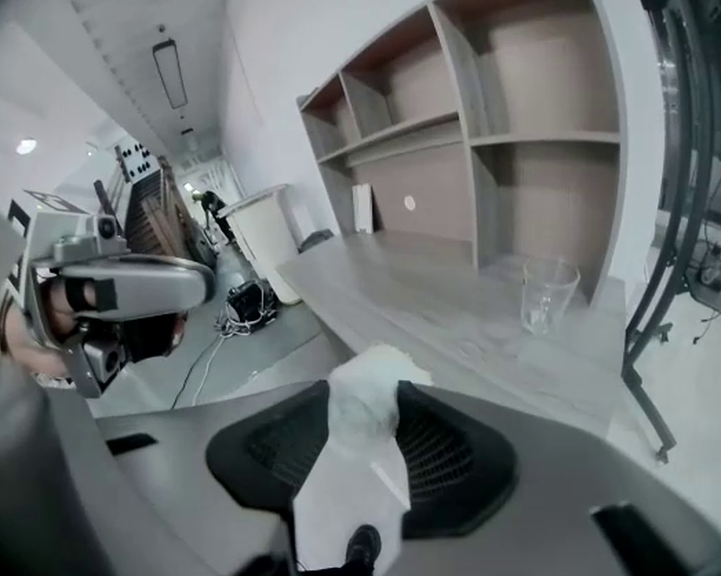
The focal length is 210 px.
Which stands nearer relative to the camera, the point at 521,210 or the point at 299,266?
the point at 521,210

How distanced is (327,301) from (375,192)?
519 mm

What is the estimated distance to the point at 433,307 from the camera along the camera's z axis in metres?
0.401

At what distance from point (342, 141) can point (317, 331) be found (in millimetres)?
1002

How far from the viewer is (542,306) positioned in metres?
0.241

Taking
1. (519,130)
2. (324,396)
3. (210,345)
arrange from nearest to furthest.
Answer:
(324,396) < (519,130) < (210,345)

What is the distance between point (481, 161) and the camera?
0.341 meters

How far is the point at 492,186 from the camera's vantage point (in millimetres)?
390

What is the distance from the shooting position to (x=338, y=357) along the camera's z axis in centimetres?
102.8

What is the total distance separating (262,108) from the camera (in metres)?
1.191

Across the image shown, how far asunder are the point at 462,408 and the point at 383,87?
0.772 m

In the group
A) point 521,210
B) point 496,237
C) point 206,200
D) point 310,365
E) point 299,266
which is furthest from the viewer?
point 206,200

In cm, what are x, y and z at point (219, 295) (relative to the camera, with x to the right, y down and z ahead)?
(-165.5, 10.6, 219.7)

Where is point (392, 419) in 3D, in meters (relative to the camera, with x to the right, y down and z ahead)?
(0.016, 0.070, 0.100)

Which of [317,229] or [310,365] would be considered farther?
[317,229]

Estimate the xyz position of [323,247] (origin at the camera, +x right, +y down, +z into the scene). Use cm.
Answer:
(-16.7, -18.1, 90.9)

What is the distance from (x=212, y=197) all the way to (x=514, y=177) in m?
5.752

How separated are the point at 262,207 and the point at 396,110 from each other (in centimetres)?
99.5

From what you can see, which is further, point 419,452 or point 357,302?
point 357,302

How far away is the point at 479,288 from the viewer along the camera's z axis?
15.90 inches

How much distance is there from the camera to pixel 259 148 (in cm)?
168.8

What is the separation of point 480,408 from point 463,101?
17.77 inches

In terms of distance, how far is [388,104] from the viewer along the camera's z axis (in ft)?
1.647
